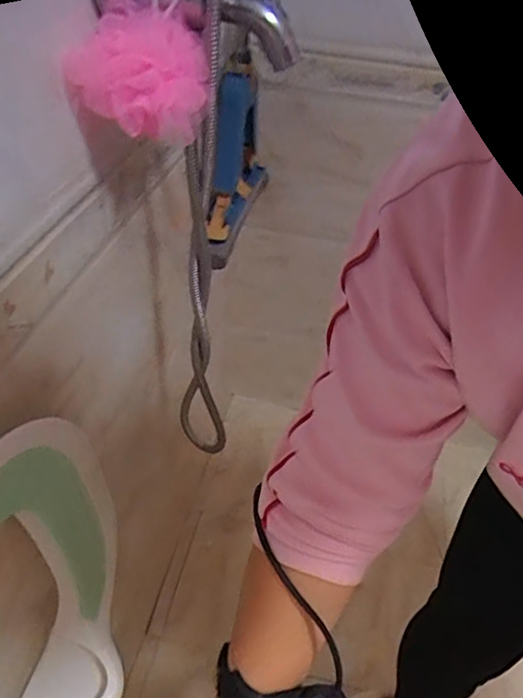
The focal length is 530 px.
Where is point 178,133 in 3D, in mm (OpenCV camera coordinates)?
(-75, -195, 482)

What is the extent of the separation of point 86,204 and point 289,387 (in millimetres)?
1143

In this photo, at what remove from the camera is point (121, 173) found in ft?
1.843

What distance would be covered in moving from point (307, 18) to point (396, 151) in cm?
37.6

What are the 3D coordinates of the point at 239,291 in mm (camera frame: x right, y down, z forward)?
(-53, -138, 1280)

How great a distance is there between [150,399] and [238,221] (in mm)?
347

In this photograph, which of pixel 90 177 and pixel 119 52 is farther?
pixel 90 177

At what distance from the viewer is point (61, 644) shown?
55.0 centimetres

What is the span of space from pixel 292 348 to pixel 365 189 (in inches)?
22.01

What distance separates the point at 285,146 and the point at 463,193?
2.982 feet

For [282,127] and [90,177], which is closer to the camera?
[90,177]

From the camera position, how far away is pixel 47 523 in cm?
49.0

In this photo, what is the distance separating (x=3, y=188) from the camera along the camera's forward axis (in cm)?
37.0

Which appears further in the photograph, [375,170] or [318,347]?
[318,347]

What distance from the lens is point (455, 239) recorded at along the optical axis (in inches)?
9.56

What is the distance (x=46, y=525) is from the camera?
490 millimetres

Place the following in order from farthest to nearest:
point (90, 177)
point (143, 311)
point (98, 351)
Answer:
point (143, 311) > point (98, 351) > point (90, 177)

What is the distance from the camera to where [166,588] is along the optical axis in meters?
1.146

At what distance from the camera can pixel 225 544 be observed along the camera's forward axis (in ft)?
4.111

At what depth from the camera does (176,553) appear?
117.3 cm

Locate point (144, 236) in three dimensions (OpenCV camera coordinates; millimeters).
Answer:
(-147, -141, 667)

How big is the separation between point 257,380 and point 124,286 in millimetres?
917

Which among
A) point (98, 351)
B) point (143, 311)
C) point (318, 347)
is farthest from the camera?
point (318, 347)
